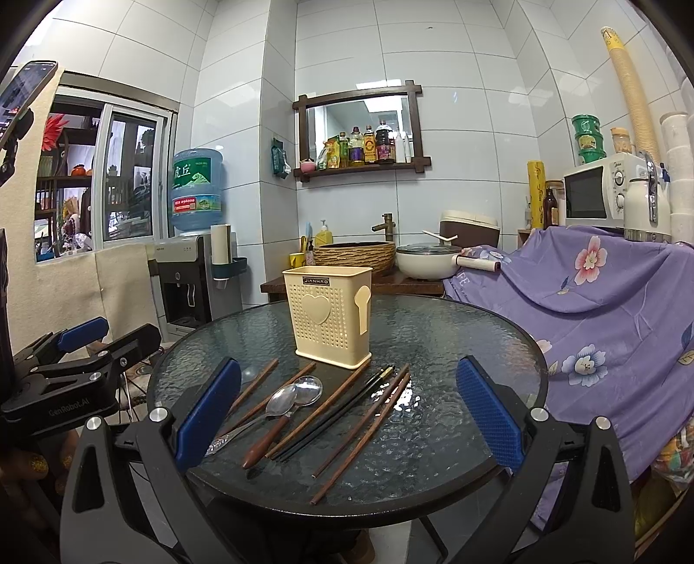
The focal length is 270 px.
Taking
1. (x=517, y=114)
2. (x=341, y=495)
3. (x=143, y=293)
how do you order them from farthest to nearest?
1. (x=517, y=114)
2. (x=143, y=293)
3. (x=341, y=495)

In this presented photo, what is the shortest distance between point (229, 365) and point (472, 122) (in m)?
1.643

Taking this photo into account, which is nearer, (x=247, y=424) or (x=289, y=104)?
(x=247, y=424)

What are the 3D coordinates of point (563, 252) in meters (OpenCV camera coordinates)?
(0.812, -0.104, 0.751)

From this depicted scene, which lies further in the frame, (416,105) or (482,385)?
(416,105)

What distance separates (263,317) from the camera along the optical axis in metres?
0.706

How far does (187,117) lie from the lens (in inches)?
45.70

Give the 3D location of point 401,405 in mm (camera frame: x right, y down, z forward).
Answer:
(71, 163, 318)

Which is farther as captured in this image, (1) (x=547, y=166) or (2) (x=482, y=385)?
(1) (x=547, y=166)

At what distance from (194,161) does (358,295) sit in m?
1.064

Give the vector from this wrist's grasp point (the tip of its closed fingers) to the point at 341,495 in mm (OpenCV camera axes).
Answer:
(-5, 155, 52)

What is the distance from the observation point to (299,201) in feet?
5.114

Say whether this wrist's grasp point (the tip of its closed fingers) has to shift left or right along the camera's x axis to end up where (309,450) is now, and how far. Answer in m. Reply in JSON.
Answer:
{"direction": "left", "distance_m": 0.040}

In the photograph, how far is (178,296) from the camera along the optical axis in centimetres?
110.3

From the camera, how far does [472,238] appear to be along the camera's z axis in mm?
1119

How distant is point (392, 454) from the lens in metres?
0.233

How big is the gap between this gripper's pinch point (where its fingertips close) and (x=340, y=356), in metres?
0.313

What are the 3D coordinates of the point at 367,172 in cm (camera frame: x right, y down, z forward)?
(12.0, -61.4, 142.7)

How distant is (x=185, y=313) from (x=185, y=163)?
2.313 feet

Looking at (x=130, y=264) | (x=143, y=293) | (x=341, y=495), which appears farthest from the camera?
(x=143, y=293)

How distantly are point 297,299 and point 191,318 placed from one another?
0.943 metres

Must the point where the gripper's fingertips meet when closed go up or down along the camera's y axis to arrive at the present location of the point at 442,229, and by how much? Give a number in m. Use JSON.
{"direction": "up", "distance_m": 0.282}

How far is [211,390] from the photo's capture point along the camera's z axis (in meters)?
0.086

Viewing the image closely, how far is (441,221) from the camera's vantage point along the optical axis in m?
1.229

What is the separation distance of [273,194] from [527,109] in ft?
5.215

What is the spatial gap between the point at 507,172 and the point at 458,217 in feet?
1.633

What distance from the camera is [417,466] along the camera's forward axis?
20.9 cm
